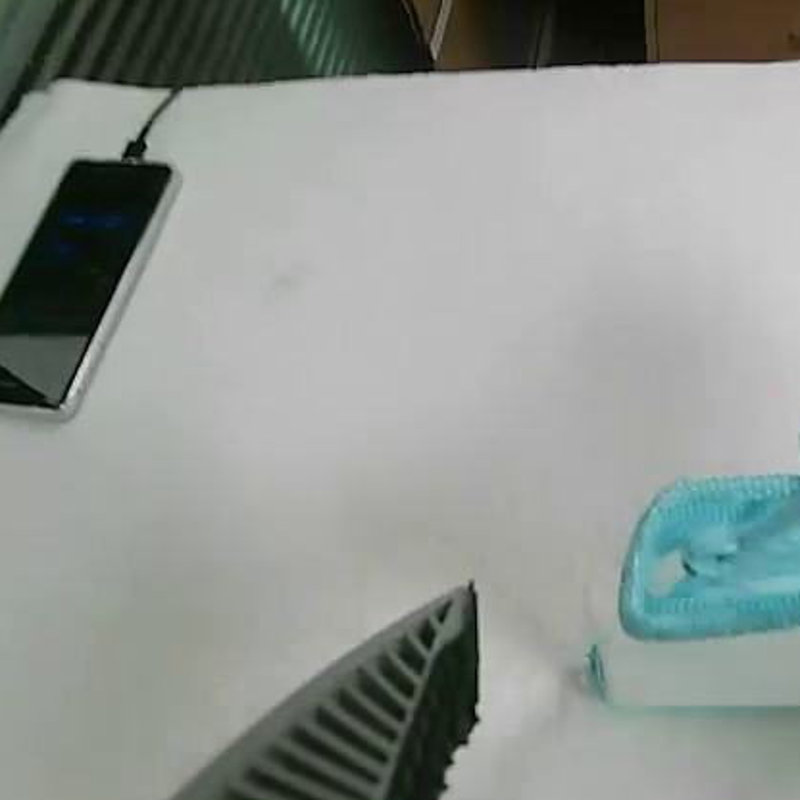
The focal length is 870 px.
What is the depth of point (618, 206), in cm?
40.2
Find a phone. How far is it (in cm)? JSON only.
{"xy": [60, 285], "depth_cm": 42.9}
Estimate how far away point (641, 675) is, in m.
0.331
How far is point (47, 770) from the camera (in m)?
0.356
